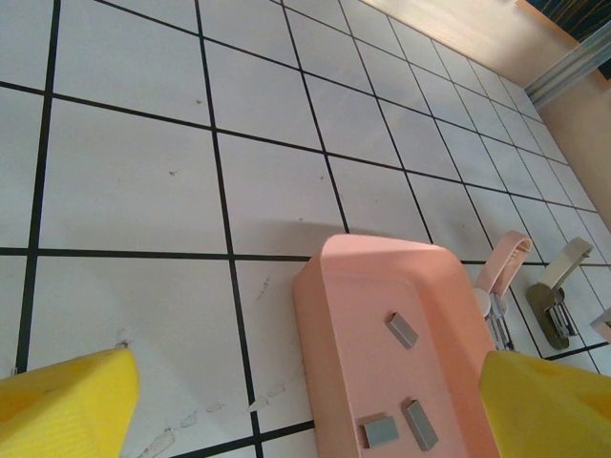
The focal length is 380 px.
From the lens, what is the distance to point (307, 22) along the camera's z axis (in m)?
0.419

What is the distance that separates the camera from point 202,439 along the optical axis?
17.7 centimetres

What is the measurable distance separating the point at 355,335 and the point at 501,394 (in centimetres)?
16.8

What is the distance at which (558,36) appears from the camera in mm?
685

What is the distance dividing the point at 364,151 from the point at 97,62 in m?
0.227

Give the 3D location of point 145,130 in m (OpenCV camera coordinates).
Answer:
(-0.101, -0.065, 0.240)

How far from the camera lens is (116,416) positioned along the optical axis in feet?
0.279

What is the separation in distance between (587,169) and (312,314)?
760 mm

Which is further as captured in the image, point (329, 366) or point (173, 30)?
point (173, 30)

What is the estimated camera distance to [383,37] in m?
0.511

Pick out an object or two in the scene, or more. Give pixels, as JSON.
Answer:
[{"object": "tray", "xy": [334, 286]}]

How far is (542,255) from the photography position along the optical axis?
18.09 inches

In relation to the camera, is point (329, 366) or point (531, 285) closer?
point (329, 366)

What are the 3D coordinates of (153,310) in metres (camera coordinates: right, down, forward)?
(-0.077, 0.041, 0.192)

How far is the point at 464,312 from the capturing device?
0.908ft

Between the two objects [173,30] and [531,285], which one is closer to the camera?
[173,30]

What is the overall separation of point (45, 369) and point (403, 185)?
0.334m

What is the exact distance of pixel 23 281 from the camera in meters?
0.168
